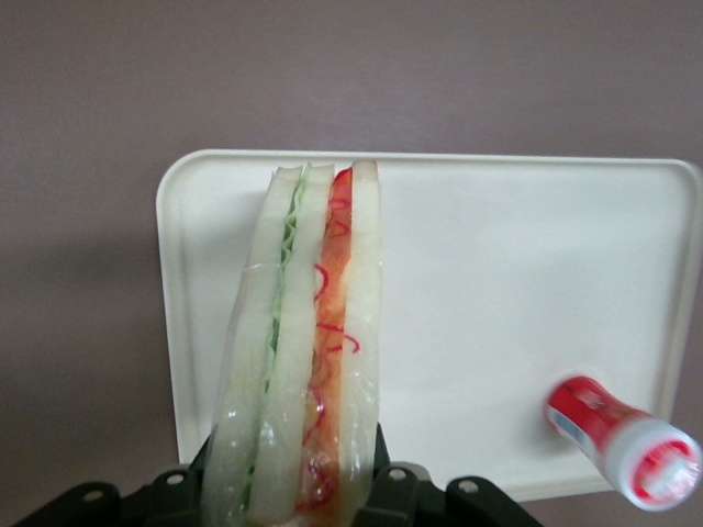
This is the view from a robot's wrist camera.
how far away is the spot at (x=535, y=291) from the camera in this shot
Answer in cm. Looks like 31.0 centimetres.
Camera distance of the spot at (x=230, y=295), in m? About 0.276 metres from the camera.
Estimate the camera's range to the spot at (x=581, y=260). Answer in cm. Close to 31.1 centimetres.
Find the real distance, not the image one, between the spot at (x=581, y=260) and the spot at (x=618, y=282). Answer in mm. Just about 38 millimetres.
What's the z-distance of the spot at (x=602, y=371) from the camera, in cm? I'd estimate 33.3 centimetres.
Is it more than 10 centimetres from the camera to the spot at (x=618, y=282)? Yes
